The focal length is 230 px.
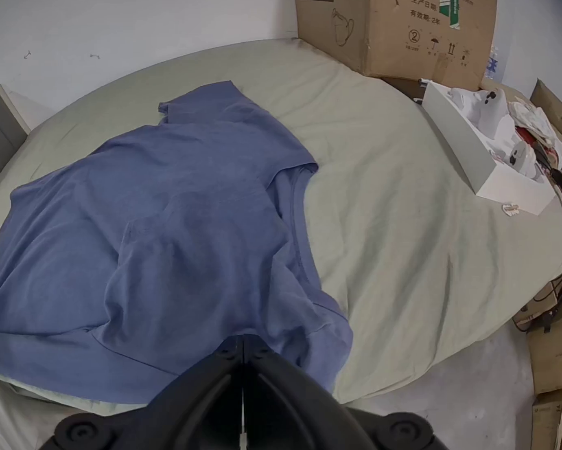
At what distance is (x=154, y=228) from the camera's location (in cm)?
21.3

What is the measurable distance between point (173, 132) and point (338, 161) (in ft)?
0.841

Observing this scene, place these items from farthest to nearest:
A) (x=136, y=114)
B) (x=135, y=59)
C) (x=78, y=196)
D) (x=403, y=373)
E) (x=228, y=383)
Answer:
(x=135, y=59)
(x=136, y=114)
(x=78, y=196)
(x=403, y=373)
(x=228, y=383)

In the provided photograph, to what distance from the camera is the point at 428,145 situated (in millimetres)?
339

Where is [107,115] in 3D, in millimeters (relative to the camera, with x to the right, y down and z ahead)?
(-462, -319, 471)

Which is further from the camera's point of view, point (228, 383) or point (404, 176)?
point (404, 176)

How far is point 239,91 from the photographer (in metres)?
0.418

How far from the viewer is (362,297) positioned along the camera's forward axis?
0.198 metres

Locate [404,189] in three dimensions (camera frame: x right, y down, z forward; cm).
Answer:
(16.1, -4.7, 27.6)

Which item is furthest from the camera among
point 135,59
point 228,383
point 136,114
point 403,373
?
point 135,59

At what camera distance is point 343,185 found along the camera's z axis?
0.276 m

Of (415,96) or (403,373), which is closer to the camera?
(403,373)

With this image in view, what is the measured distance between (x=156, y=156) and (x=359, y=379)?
369 millimetres

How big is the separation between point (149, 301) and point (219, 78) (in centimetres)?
56.4

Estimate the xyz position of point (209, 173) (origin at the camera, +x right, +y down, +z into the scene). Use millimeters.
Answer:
(-88, -66, 278)

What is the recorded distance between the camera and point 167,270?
0.189 metres

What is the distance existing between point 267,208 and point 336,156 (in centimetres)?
13.7

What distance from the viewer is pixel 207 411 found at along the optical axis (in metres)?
0.054

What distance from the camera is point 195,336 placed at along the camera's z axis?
164 mm

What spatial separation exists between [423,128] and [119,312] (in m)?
0.543

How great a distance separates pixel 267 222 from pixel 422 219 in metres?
0.185

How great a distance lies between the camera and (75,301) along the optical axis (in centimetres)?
18.1

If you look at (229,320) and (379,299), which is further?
(379,299)
